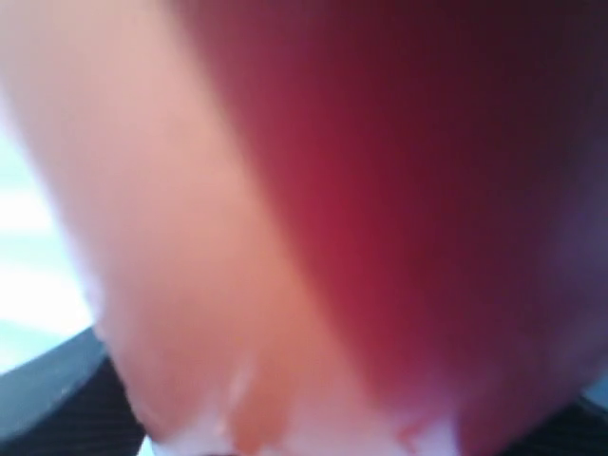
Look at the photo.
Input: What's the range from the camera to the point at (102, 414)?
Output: Close to 8.0 cm.
